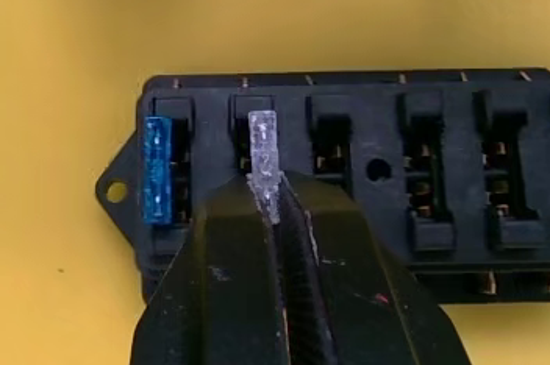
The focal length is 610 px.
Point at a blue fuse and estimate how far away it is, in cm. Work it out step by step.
Location: (155, 127)
Edge pixels: (157, 117), (157, 223)
Apparent span = 223 - 117 = 106 px
Actual span: about 1.9 cm
Depth = focal length * actual span / apparent span = 610 * 1.9 / 106 = 10.9 cm
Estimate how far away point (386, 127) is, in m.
0.12
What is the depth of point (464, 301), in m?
0.13
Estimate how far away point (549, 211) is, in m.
0.11
